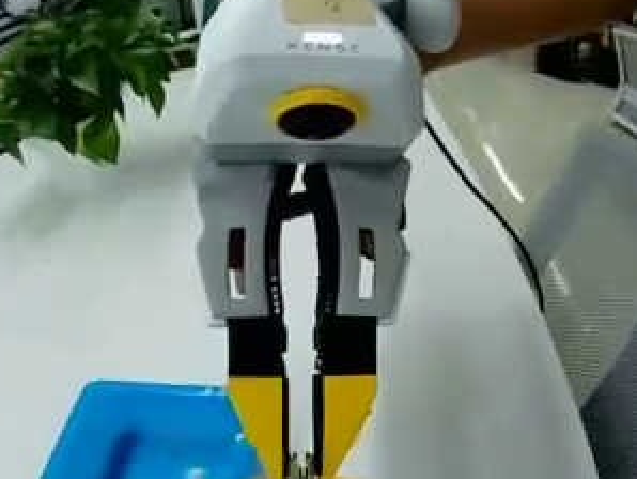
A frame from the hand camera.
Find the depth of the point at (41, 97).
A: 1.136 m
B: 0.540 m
B
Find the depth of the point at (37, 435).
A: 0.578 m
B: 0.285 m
B
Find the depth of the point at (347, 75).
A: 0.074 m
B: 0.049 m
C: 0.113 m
C
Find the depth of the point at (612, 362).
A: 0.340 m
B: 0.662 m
A
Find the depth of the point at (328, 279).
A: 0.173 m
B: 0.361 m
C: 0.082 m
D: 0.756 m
A
